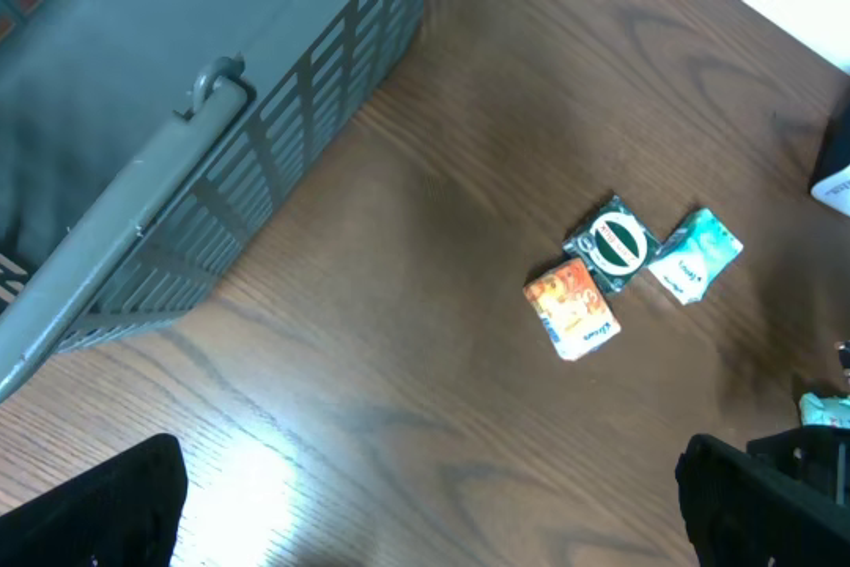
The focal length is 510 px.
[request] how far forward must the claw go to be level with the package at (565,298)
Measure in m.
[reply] 0.309 metres
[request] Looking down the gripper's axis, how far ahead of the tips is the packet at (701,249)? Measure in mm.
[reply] 349 millimetres
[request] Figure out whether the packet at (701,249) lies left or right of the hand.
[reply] Right
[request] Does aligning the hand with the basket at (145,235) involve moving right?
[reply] No
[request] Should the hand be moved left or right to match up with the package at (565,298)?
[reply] Right
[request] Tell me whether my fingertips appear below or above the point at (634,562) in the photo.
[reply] Above
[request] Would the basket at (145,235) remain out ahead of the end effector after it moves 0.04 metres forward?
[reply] Yes
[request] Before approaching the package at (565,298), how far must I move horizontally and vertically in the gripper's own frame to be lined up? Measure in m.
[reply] 0.116 metres right; 0.127 metres down
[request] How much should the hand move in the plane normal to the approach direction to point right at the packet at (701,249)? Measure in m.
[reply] 0.243 metres right; 0.099 metres down
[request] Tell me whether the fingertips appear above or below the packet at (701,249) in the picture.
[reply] Below
